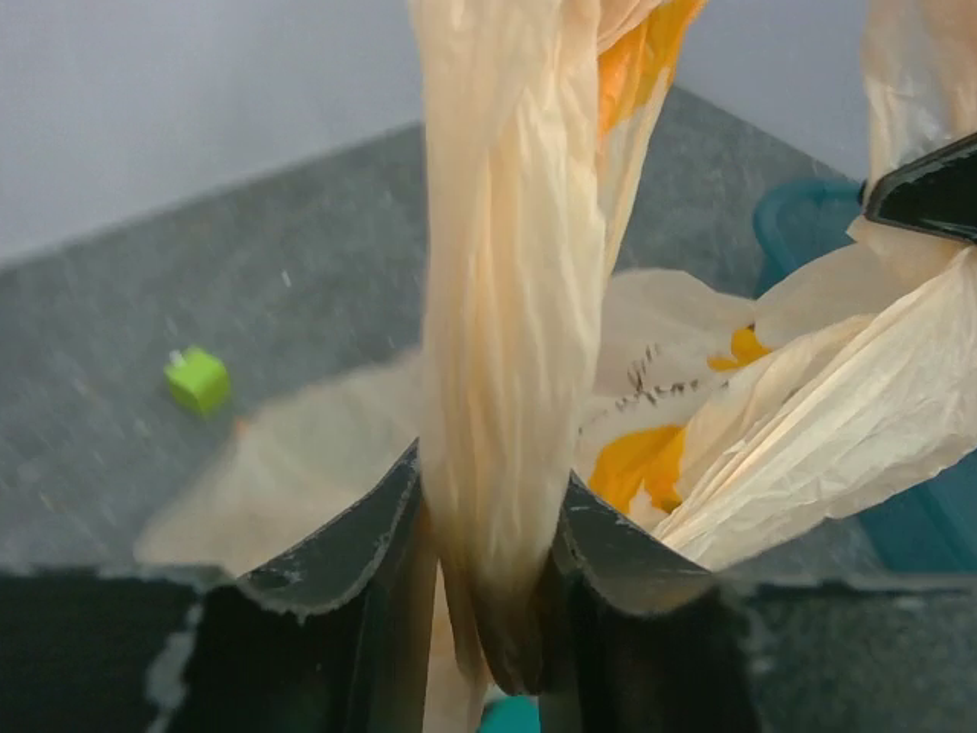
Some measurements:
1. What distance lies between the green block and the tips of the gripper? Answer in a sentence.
I estimate 29.2 cm.
